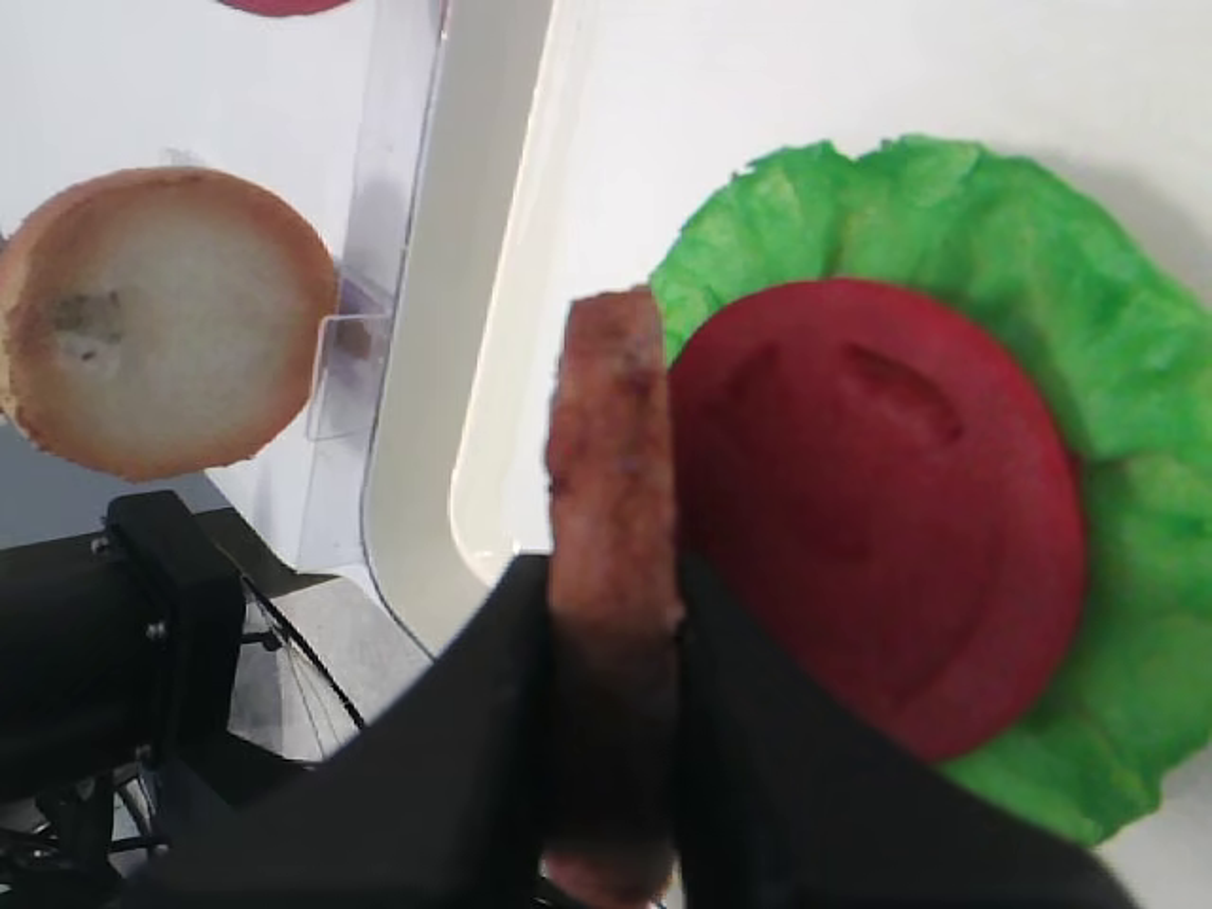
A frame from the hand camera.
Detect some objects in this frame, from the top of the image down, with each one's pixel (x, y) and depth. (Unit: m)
- clear plastic container: [406, 48], 0.233 m
- white plastic tray: [641, 108], 0.212 m
- green lettuce leaf: [1118, 349], 0.126 m
- red round slice: [866, 468], 0.147 m

